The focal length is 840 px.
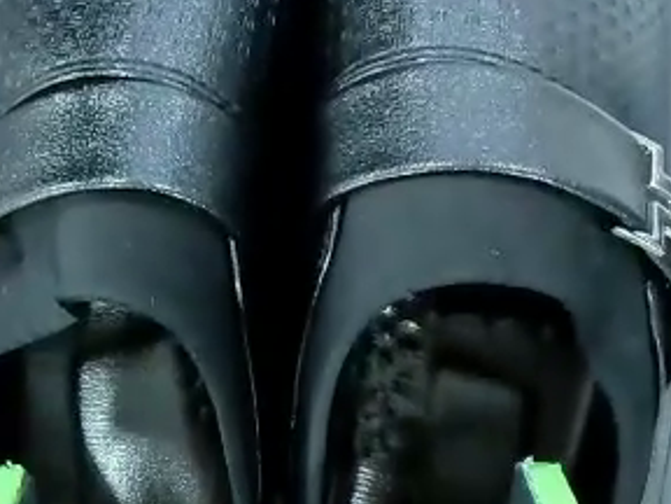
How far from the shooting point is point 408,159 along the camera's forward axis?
0.428ft

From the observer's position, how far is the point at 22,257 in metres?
0.12

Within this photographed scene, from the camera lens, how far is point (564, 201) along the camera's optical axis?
12.7cm

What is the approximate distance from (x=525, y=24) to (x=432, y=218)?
4.1 centimetres

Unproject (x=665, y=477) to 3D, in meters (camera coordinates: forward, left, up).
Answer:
(0.217, -0.092, -0.062)

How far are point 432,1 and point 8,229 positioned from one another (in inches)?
3.20

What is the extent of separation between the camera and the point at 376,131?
135 millimetres

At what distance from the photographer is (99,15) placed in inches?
5.50

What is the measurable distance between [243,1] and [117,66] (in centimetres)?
2.8

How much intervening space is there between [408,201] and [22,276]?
61 millimetres

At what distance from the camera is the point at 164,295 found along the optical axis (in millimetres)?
124

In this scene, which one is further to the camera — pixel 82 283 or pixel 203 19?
pixel 203 19

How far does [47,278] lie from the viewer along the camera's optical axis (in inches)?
4.83

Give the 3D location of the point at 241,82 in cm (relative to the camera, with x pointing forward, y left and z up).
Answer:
(14.4, 1.6, 2.9)

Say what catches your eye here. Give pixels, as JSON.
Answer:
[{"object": "strapped shoes", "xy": [306, 208]}]

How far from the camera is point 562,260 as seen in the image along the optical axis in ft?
0.41
